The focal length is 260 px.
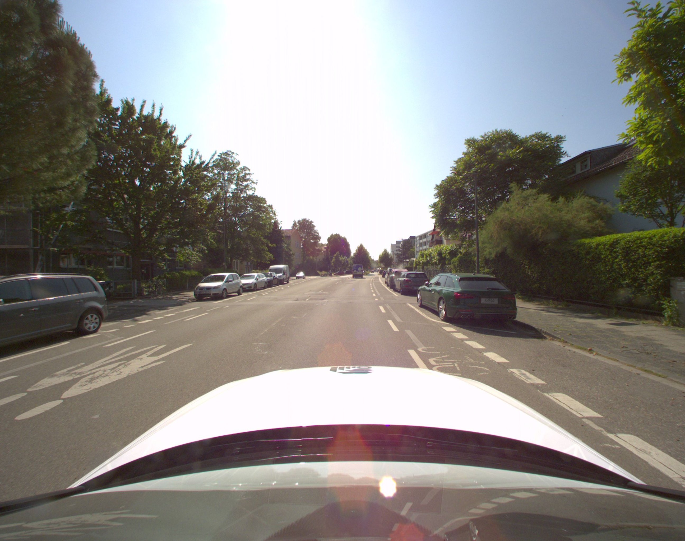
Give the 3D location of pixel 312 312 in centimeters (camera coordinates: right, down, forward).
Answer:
(-124, 153, 907)

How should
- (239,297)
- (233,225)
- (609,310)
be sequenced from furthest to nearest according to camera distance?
(233,225), (239,297), (609,310)

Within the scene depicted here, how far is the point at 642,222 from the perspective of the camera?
42.0ft

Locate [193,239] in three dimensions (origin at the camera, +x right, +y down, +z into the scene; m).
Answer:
(-10.44, -1.99, 17.42)

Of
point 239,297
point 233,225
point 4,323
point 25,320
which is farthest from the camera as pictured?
point 233,225

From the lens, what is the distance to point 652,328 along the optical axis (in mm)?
5820

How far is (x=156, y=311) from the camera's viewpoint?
1065cm

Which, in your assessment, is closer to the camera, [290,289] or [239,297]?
[239,297]

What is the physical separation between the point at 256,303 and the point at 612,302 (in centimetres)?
1303

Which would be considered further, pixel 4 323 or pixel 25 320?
pixel 25 320

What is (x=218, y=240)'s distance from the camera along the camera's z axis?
110 feet

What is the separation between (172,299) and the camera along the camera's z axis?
1471 centimetres

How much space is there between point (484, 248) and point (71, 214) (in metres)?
21.0

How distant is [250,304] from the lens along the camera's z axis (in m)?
11.7

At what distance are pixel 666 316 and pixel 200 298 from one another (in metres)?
18.6

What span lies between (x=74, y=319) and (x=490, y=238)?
1419cm

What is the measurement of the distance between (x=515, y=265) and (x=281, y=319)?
35.7 ft

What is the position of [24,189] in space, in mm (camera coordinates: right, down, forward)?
(-9639, -2344, 7651)

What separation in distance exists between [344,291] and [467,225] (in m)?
9.85

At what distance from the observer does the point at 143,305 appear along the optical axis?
1260 cm

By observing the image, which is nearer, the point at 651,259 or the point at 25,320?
the point at 25,320

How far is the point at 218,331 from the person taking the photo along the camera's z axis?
6.52m

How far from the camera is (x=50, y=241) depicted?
14044 millimetres
